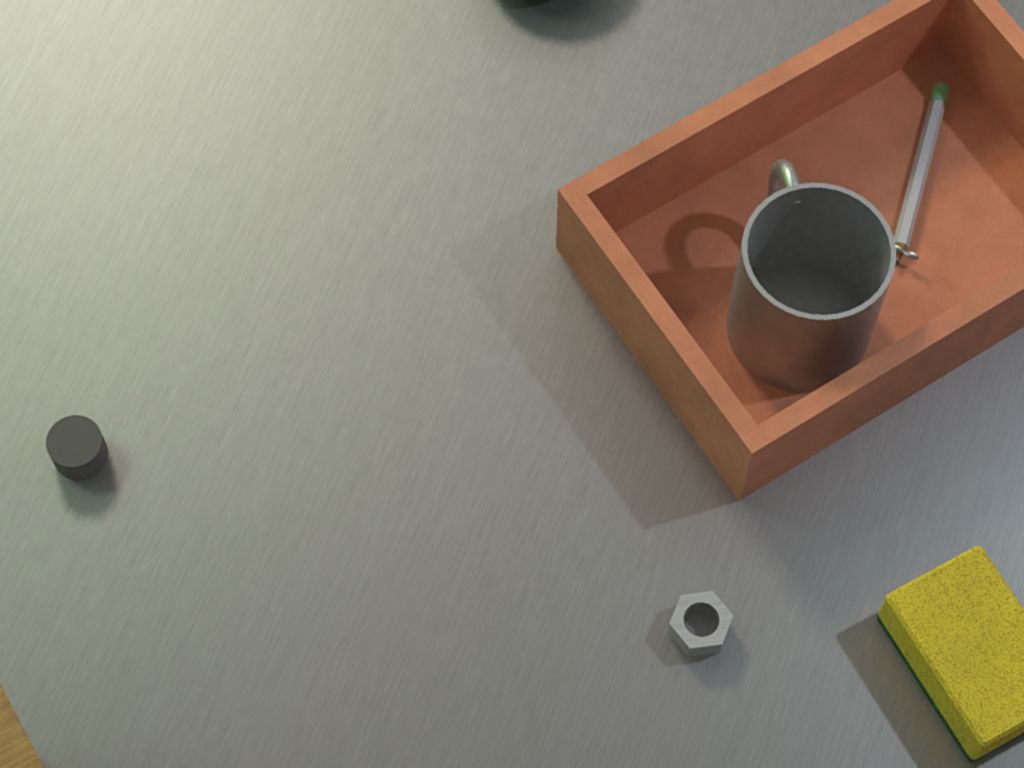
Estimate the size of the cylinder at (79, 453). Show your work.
Actual size ≈ 3.8 cm
Endpoints: (62, 418), (91, 476)
Size in pixels = √((91 − 62)² + (476 − 418)²) = 65 px
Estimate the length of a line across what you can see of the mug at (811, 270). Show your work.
Actual size ≈ 12.9 cm
Endpoints: (771, 385), (841, 187)
Size in pixels = √((841 − 771)² + (385 − 187)²) = 210 px
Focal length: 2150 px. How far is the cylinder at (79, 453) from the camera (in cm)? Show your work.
Distance from the camera = focal length × actual size ÷ size in pixels = 2150 × 3.8 ÷ 65 = 125.7 cm
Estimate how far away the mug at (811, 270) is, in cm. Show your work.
Distance from the camera = focal length × actual size ÷ size in pixels = 2150 × 12.9 ÷ 210 = 132.1 cm
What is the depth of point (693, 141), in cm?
129.7
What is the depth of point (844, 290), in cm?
132.2
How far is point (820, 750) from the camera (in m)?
1.213
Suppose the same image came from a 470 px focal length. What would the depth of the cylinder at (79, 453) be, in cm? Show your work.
Distance from the camera = focal length × actual size ÷ size in pixels = 470 × 3.8 ÷ 65 = 27.5 cm
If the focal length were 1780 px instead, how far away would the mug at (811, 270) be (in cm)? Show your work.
Distance from the camera = focal length × actual size ÷ size in pixels = 1780 × 12.9 ÷ 210 = 109.3 cm
